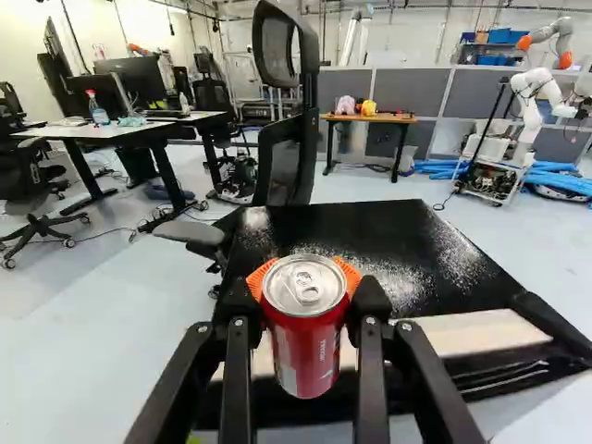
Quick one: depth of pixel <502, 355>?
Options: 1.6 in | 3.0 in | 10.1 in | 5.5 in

10.1 in

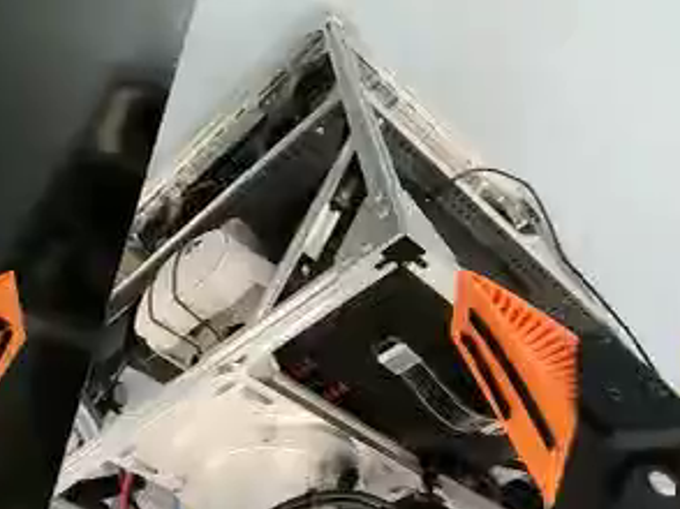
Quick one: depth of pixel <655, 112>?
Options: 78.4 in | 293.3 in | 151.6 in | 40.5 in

40.5 in

